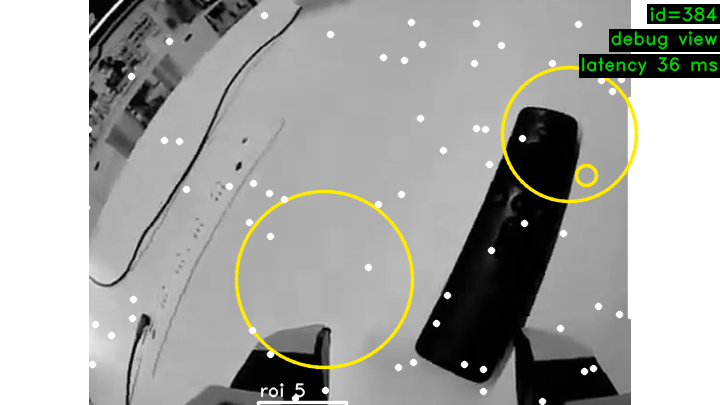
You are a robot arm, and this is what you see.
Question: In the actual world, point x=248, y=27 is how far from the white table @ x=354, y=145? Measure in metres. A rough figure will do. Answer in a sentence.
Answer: The distance of point x=248, y=27 from the white table @ x=354, y=145 is about 0.59 metres.

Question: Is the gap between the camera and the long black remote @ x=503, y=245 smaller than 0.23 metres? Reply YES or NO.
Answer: YES

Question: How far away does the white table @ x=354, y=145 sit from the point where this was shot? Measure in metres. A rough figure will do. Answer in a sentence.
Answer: The estimated depth of the white table @ x=354, y=145 from the camera is 0.21 metres.

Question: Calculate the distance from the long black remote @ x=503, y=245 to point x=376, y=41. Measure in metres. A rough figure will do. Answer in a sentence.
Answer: The estimated distance from point x=376, y=41 to the long black remote @ x=503, y=245 is 0.25 metres.

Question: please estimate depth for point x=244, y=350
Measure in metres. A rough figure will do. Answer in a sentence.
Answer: The camera is separated from point x=244, y=350 by 0.17 metres.

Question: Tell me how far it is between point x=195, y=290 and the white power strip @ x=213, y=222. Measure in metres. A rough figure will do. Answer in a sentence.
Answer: A string stretched from point x=195, y=290 to the white power strip @ x=213, y=222 would measure 0.06 metres.

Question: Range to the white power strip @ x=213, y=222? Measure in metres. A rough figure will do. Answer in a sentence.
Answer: Measured from the camera, the white power strip @ x=213, y=222 is 0.25 metres away.

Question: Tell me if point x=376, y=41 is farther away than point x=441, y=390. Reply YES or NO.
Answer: YES

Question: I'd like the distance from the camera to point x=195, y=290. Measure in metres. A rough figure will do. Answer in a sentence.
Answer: The distance between the lens and point x=195, y=290 is 0.23 metres.

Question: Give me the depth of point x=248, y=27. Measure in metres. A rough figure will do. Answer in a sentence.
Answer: The camera's distance to point x=248, y=27 comes out to 0.59 metres.

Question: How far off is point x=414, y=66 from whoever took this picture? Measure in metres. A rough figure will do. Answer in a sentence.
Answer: As far as I can tell, point x=414, y=66 is 0.23 metres from the camera.

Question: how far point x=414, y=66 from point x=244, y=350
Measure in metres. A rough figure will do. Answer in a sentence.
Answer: The Euclidean distance from point x=414, y=66 to point x=244, y=350 measures 0.25 metres.

